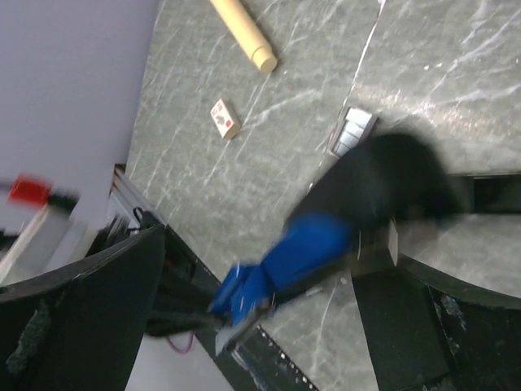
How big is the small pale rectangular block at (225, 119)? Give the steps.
Physical size ≈ 5.7 cm
Opposite edges: (216, 103), (234, 135)
Apparent size = sqrt((234 - 216)^2 + (135 - 103)^2) = 37 px
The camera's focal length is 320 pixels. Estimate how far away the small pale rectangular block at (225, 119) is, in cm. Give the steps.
Distance = focal length * physical size / apparent size = 320 * 5.7 / 37 = 49.3 cm
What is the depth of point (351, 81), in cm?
34.2
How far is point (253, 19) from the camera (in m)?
0.447
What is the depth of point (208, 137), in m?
0.521
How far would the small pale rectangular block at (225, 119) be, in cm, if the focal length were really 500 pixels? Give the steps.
Distance = focal length * physical size / apparent size = 500 * 5.7 / 37 = 77.0 cm
